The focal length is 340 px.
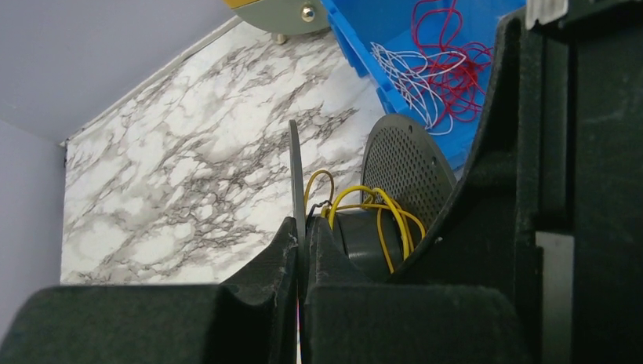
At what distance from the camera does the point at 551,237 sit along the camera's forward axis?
6.2cm

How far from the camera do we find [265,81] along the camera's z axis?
21.58 inches

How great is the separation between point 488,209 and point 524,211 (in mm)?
28

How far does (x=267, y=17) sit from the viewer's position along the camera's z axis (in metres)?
0.50

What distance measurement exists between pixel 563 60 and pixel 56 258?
0.78 meters

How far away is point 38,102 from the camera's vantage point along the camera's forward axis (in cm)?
66.6

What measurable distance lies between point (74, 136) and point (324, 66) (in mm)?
569

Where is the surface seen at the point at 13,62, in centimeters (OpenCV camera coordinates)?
(-54.1, -21.0, 59.8)

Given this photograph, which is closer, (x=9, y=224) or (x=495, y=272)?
(x=495, y=272)

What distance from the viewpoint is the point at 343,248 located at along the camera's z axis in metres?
0.18

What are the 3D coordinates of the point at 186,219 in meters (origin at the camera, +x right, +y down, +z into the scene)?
(-0.198, 0.055, 0.497)

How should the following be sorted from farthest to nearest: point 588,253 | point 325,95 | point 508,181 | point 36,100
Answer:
point 36,100
point 325,95
point 508,181
point 588,253

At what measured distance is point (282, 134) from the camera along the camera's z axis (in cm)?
48.9

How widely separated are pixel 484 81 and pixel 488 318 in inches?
16.45

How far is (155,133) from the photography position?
1.990ft

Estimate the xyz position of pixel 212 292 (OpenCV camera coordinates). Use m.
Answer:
(-0.011, 0.011, 0.034)

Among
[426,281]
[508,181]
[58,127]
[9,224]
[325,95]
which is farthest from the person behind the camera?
[58,127]

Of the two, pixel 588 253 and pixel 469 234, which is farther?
pixel 469 234

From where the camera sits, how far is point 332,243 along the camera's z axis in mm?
111

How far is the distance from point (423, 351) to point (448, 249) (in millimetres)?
87

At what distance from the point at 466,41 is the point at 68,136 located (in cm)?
81.0

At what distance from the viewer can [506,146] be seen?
87mm

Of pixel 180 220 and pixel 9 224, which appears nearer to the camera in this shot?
pixel 180 220
